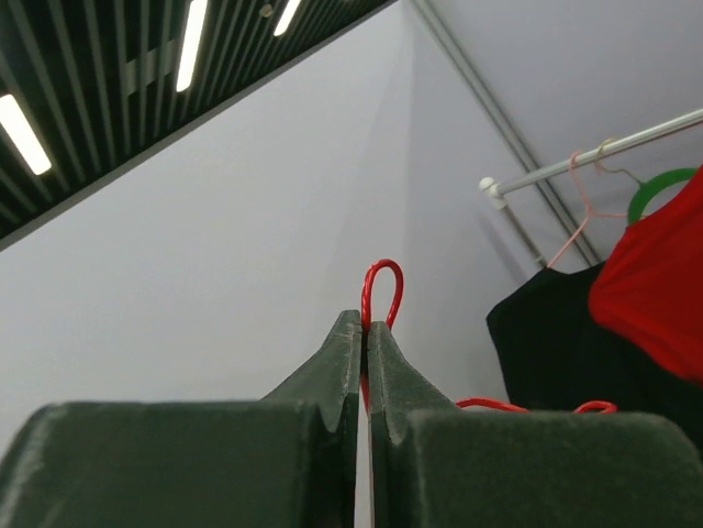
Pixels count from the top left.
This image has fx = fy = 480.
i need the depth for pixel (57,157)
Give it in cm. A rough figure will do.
315 cm
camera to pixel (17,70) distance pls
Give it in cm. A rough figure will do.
225 cm
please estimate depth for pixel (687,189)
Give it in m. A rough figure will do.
0.63 m
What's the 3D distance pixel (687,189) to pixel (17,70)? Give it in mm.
2715 mm
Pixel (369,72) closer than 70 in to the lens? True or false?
true
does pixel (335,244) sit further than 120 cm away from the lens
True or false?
false
